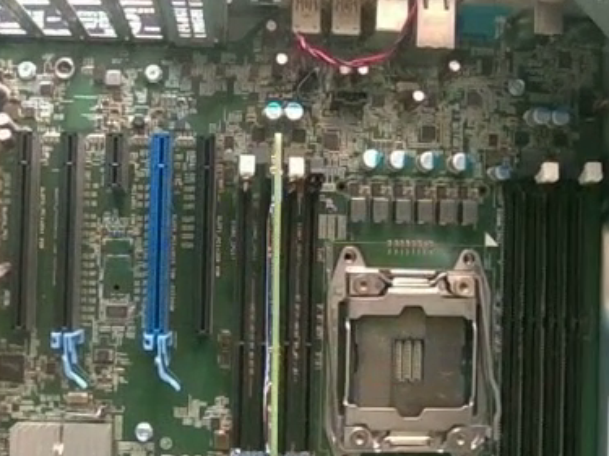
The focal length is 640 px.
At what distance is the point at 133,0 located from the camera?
244 millimetres

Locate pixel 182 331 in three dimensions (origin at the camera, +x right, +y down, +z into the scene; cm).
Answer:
(-5.7, 4.8, 29.2)

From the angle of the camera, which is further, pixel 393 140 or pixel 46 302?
pixel 393 140

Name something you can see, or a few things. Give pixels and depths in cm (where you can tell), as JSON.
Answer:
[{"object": "ram", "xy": [278, 276]}, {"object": "CPU socket", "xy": [406, 352], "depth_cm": 30.3}]

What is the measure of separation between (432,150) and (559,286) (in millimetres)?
88

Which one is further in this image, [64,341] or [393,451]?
[393,451]

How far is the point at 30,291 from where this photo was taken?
10.96 inches

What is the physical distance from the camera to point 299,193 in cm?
29.7

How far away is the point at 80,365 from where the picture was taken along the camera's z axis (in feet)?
0.937

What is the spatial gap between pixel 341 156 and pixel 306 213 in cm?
3.2

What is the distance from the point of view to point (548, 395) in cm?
31.0

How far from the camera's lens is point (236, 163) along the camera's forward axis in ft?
0.977

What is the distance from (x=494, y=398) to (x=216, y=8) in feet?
0.701

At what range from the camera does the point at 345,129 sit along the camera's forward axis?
305 mm

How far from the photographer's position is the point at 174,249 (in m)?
0.293

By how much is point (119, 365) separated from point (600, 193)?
0.794ft

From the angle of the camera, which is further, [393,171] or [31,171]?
[393,171]

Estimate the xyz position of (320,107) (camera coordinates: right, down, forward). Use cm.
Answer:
(0.7, -5.7, 30.4)
